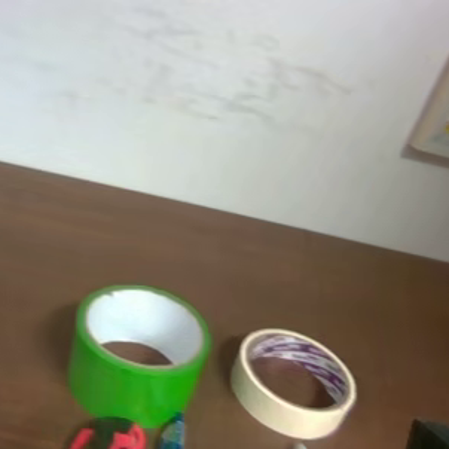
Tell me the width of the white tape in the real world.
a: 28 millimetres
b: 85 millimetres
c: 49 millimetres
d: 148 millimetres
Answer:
b
